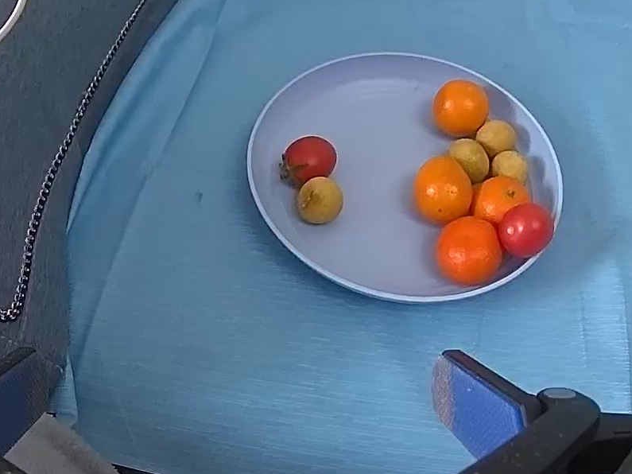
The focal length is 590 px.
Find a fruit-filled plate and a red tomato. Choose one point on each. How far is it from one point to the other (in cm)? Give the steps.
Fruit-filled plate: pixel (399, 173), depth ≈ 36.3 cm
Red tomato: pixel (310, 159), depth ≈ 35.1 cm
Gap across the image ≈ 5.9 cm
Depth gap = 36.3 - 35.1 = 1.2 cm
Total distance = √(gap across the image² + depth gap²) = √(5.9² + 1.2²) = 6.0 cm
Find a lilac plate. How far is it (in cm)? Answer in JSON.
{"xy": [368, 102], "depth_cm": 39.6}
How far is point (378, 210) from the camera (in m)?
0.350
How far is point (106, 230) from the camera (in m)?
0.367
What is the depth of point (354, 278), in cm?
32.5
